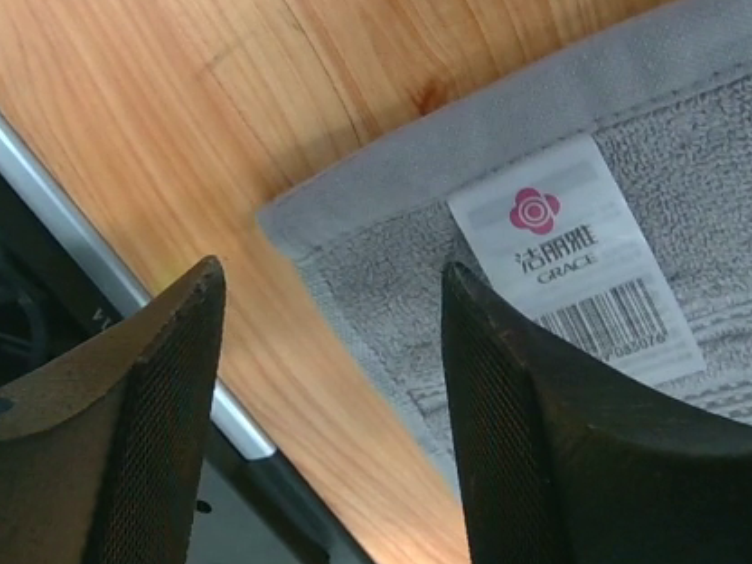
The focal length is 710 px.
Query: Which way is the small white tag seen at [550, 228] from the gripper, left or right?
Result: right
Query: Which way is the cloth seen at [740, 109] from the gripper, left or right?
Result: right
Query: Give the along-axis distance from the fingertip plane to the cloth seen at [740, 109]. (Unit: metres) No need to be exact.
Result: 0.01
